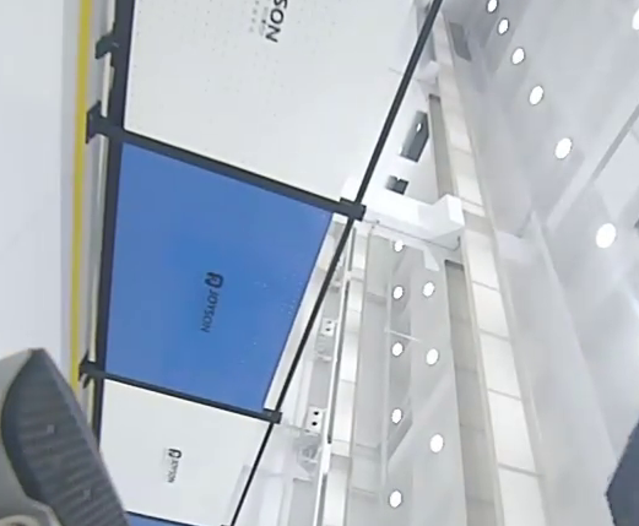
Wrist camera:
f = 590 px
1. delta depth pixel (124, 305) vs pixel (30, 202)?
1) 47 centimetres 2) 92 centimetres 3) 179 centimetres
2
2. What's the camera's distance to pixel (261, 15)?
1) 143 centimetres 2) 57 centimetres 3) 227 centimetres 4) 90 centimetres
3
3. Is distance camera to pixel (233, 357) smaller than 100 centimetres?
1) No 2) Yes
1
4. Find the depth of pixel (115, 223).
1) 197 centimetres 2) 284 centimetres
2
5. Is pixel (315, 71) farther from the camera than pixel (82, 380), or is it the other way around?
1) pixel (315, 71) 2) pixel (82, 380)
2
